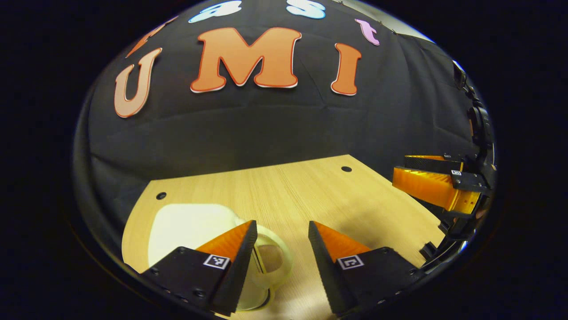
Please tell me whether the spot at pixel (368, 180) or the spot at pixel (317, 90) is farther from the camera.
The spot at pixel (368, 180).
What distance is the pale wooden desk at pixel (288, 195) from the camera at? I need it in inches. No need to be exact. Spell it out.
Twenty-one inches.
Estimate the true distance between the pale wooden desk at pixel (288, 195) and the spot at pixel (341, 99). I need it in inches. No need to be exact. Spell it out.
Twenty-one inches.
